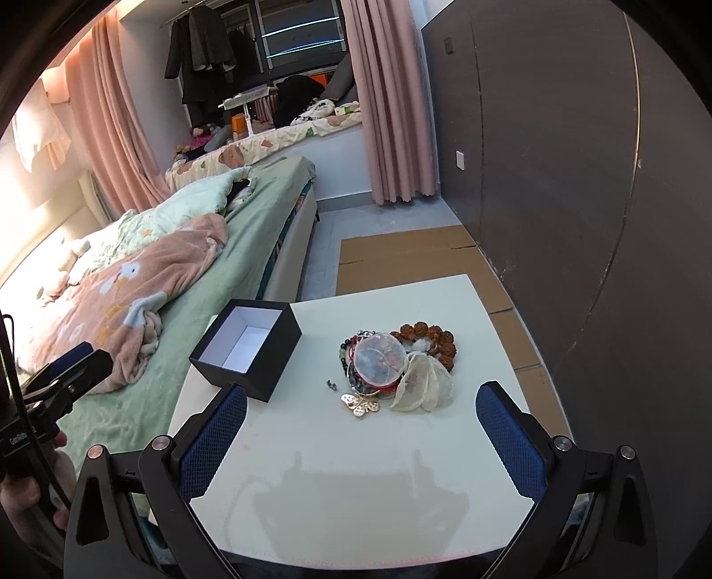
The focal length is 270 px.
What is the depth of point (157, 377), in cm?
35.4
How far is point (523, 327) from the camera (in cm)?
83.2
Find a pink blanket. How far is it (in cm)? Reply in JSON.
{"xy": [129, 308], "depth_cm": 40.6}
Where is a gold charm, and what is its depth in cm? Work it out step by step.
Pixel: (357, 403)
Edges: (344, 403), (378, 410)
Span in pixels = √((378 − 344)² + (410 − 403)²) = 35 px
Actual span ≈ 3.7 cm
Depth = focal length × actual span ÷ span in pixels = 270 × 3.7 ÷ 35 = 28.5 cm
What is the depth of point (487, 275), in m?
1.064
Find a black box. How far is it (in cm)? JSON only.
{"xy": [245, 348], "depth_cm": 37.4}
